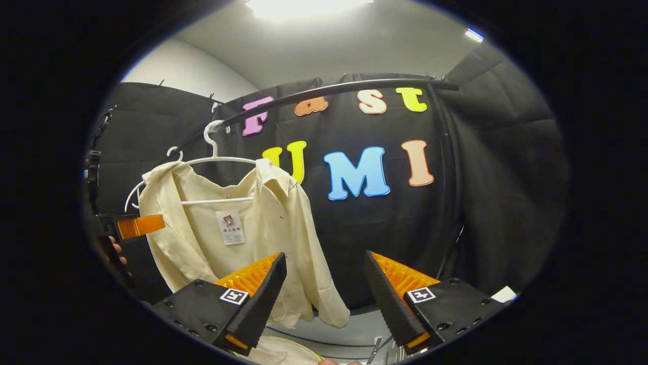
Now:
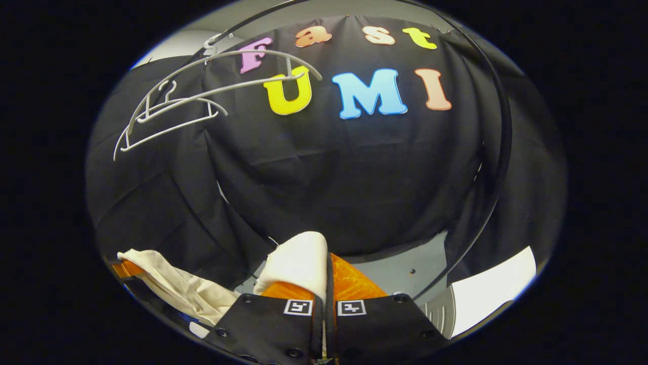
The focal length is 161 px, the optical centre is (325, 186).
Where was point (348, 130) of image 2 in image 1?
[335, 210]
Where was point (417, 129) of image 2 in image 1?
[400, 206]
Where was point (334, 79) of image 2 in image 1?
[326, 158]
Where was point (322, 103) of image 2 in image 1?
[313, 182]
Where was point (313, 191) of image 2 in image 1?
hidden
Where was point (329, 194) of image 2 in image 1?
hidden
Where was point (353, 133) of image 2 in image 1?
[339, 213]
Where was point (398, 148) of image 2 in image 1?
[380, 225]
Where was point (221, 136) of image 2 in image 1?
hidden
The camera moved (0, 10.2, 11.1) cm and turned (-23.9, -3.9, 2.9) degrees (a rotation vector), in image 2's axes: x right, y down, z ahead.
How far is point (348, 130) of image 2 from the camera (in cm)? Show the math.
Match in image 1: (335, 210)
Lens distortion: too large to triangulate
Depth: about 82.1 cm
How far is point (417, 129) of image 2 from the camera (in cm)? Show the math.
Match in image 1: (400, 206)
Lens distortion: too large to triangulate
Depth: about 74.6 cm
